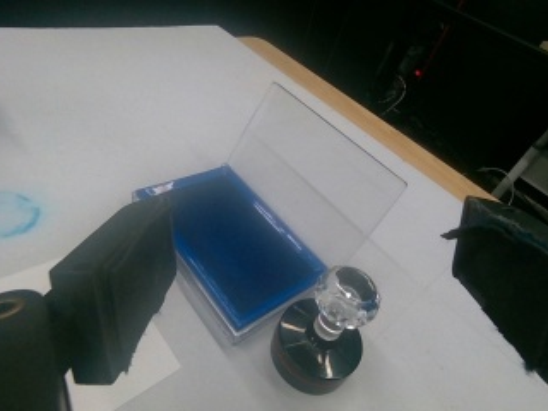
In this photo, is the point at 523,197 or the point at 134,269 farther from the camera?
the point at 523,197

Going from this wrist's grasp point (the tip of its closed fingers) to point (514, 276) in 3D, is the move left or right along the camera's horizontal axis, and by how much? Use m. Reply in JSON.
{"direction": "right", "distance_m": 0.038}

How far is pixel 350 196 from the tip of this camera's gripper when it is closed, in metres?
0.161

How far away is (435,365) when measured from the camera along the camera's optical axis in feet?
0.823

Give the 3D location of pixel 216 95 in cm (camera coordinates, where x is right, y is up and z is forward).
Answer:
(-6.9, 13.3, 45.0)

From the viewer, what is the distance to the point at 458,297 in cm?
30.4

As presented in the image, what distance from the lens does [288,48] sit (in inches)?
58.58

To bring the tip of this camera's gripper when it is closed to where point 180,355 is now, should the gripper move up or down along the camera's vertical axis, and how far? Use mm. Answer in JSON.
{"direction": "down", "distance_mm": 80}

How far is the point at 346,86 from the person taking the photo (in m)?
1.585

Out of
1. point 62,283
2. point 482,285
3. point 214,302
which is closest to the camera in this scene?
point 62,283

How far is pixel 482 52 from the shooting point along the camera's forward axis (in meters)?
1.585

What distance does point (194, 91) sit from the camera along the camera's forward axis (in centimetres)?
44.4

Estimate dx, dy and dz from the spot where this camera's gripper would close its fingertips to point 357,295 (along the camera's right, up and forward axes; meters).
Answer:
(0.029, -0.039, 0.073)

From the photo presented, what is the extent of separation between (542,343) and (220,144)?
13.32 inches

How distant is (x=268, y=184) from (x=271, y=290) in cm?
9.7

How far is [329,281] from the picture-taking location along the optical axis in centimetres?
18.8

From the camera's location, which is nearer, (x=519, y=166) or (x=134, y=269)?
(x=134, y=269)

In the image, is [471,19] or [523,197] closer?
[471,19]

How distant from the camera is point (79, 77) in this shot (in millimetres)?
402

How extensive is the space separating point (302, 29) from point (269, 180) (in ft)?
4.302

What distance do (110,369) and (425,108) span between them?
209.0 cm

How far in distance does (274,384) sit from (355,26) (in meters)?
1.442

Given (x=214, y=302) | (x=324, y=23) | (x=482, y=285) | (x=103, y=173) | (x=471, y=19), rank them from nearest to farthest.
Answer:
(x=482, y=285) → (x=214, y=302) → (x=103, y=173) → (x=471, y=19) → (x=324, y=23)

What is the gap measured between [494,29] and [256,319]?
1.158 metres

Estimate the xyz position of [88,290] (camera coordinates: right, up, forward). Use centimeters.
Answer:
(-3.1, -1.4, 6.2)

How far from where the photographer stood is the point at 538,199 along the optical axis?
4.926 ft

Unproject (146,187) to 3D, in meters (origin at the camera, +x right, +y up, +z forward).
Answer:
(-0.096, 0.014, 0.283)
